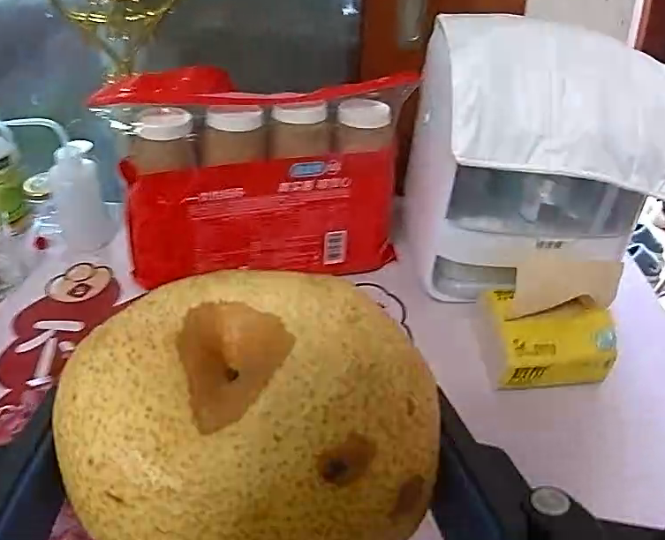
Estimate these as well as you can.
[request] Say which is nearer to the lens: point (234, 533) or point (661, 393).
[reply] Point (234, 533).
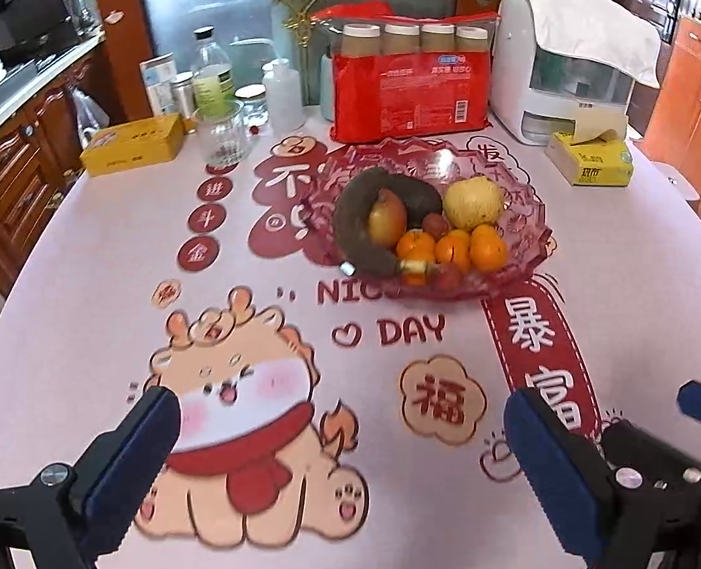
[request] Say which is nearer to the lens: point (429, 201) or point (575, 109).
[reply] Point (429, 201).
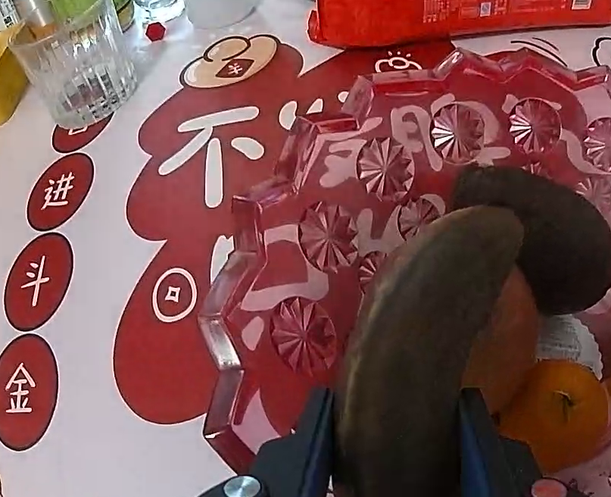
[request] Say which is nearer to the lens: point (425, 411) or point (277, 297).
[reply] Point (425, 411).
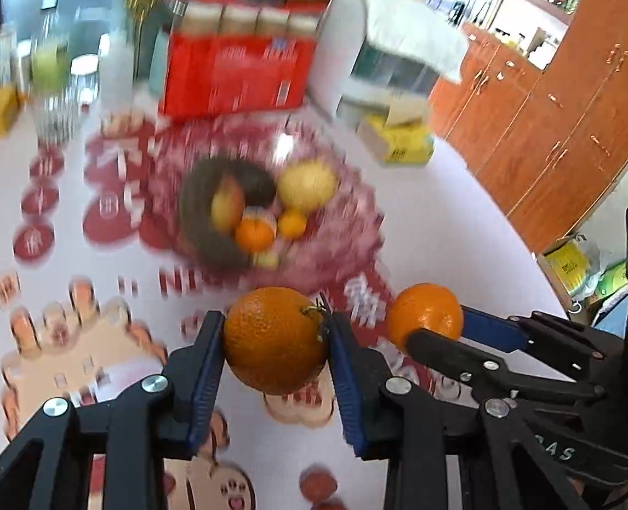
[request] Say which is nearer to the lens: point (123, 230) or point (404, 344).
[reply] Point (404, 344).
